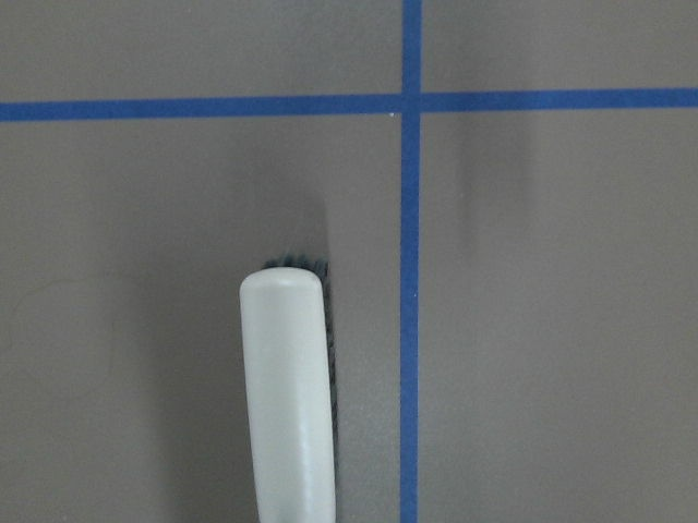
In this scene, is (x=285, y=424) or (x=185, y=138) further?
(x=185, y=138)

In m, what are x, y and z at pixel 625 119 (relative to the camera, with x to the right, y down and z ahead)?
(0.144, -0.074, 0.264)

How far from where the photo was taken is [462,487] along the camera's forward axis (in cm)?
29.0

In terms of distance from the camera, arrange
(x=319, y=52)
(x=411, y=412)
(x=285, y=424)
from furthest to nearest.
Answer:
(x=411, y=412) → (x=319, y=52) → (x=285, y=424)

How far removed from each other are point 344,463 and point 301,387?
0.281 ft

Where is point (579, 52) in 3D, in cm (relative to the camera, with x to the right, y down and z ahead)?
(11.9, -10.7, 26.1)

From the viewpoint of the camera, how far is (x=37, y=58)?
270mm

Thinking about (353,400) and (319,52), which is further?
(353,400)

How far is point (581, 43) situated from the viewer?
0.854 ft

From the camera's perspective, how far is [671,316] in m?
0.275

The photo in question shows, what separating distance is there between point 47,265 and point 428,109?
8.94 inches

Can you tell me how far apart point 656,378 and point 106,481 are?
12.61 inches

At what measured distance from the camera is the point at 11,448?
296mm

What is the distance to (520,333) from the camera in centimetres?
27.9

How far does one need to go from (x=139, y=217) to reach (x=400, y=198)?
0.473ft

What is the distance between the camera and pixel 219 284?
0.921 ft

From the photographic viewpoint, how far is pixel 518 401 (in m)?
0.283

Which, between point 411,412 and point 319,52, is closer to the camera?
point 319,52

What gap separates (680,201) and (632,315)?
0.216ft

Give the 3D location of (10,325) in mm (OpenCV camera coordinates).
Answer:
(-194, 37, 287)

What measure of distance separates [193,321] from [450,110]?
182mm

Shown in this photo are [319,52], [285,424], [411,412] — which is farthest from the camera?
[411,412]

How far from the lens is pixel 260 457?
0.239m
